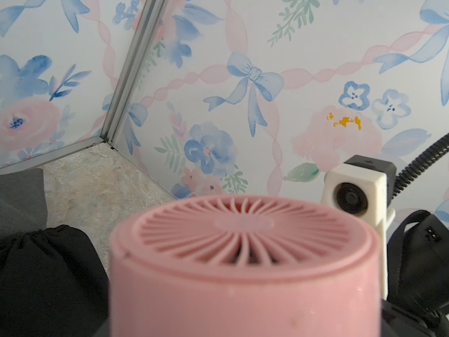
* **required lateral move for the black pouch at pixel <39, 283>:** left
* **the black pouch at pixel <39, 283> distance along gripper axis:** 15 centimetres
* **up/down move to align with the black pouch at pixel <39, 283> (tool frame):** 19 centimetres down
